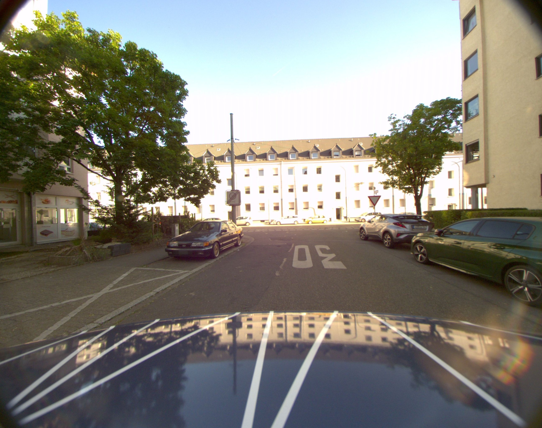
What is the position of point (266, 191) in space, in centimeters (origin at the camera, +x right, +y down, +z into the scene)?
(-101, -433, 3373)

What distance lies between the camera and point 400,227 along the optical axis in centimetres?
778

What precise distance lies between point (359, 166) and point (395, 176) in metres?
18.2

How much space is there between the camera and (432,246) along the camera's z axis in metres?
5.19

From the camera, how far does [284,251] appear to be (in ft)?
28.7

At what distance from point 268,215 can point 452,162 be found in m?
33.0

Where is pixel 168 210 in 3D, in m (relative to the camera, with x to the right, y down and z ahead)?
(-18.89, -0.98, 34.55)

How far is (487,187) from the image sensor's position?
11.2m

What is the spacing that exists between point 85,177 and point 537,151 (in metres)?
26.9

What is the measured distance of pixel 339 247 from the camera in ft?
31.0

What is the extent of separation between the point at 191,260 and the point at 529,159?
15.9 metres

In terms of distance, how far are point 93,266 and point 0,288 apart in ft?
6.21

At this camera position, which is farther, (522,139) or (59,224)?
(59,224)

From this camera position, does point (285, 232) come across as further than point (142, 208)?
Yes

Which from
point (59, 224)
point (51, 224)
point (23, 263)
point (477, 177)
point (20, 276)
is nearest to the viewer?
point (20, 276)

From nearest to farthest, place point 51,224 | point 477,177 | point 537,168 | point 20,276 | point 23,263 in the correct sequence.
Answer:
point 20,276
point 23,263
point 537,168
point 477,177
point 51,224

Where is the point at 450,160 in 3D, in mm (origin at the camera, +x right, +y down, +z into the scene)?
(30650, -9546, 32663)

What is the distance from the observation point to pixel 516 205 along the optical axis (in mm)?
9767

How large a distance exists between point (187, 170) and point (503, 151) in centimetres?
1780

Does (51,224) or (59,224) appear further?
(51,224)

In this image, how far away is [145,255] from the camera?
8.17 m

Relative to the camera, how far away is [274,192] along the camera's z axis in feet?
112

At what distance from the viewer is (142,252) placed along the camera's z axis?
8481 mm
